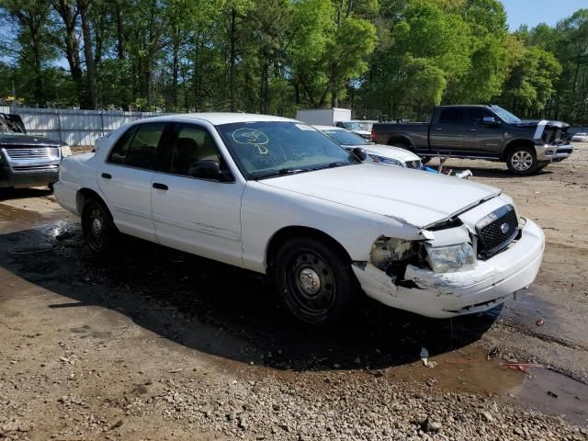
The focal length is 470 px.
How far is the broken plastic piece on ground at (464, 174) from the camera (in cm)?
549.6
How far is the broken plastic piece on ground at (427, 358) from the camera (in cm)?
332.1
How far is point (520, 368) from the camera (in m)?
3.236
